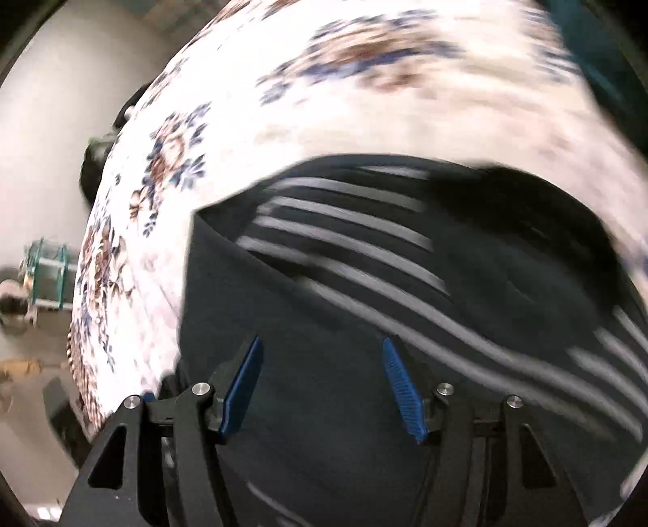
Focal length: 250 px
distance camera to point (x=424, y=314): 16.2 cm.
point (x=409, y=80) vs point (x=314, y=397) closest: Point (x=314, y=397).
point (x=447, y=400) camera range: 6.7 cm.
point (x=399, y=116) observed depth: 20.8 cm.
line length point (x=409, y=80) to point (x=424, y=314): 25.4 cm.
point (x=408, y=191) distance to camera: 17.9 cm.
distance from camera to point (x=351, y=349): 17.2 cm.
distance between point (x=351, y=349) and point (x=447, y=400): 10.8 cm.
